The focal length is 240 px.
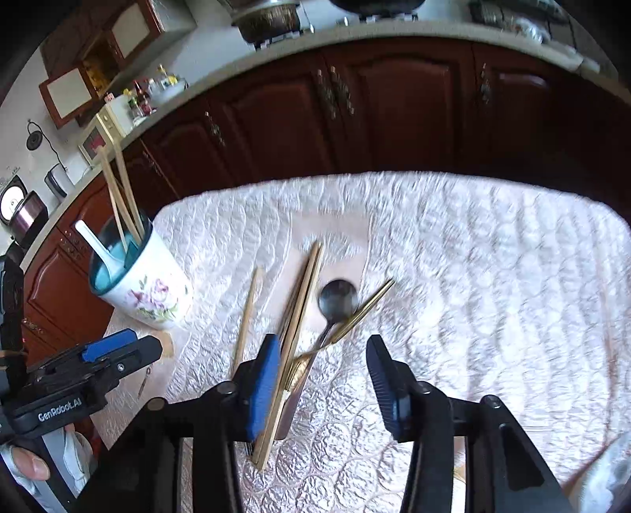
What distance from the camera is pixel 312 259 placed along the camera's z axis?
0.878 ft

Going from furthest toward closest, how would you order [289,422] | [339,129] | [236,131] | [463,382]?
[236,131] → [339,129] → [289,422] → [463,382]

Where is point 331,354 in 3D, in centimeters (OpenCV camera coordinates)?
(1.2, 6.5, 20.9)

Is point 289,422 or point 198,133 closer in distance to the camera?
point 289,422

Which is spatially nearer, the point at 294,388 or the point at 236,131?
the point at 294,388

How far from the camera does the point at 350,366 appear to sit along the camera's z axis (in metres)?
0.196

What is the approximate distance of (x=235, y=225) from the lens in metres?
0.328

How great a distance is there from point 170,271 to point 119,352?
6.70 inches

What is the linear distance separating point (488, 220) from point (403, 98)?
1.699 feet

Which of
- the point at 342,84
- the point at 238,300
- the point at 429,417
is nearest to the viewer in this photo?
the point at 429,417

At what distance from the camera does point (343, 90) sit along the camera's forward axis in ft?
1.668

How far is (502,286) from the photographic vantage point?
18.5cm

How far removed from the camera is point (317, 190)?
0.278 metres

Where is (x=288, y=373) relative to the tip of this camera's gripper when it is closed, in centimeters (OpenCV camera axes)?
(-2.7, 4.6, 7.4)

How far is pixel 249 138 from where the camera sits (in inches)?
27.08

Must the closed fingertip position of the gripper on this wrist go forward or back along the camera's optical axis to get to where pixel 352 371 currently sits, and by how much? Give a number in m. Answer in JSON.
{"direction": "forward", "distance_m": 0.064}

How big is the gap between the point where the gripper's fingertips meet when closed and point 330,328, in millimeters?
96

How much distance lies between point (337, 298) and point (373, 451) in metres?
0.138

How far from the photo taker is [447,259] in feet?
0.711

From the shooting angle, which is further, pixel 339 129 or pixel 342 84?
pixel 339 129

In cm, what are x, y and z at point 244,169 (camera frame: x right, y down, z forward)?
(-26.9, -41.0, 79.8)

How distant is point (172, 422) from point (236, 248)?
0.943 ft

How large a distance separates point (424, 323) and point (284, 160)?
2.402 ft

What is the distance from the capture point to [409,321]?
20.3cm

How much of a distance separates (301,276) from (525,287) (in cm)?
23.7

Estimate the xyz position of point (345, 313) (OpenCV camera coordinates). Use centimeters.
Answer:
(2.5, 3.0, 22.0)

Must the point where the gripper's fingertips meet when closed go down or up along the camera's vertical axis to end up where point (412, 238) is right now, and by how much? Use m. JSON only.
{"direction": "up", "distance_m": 0.079}
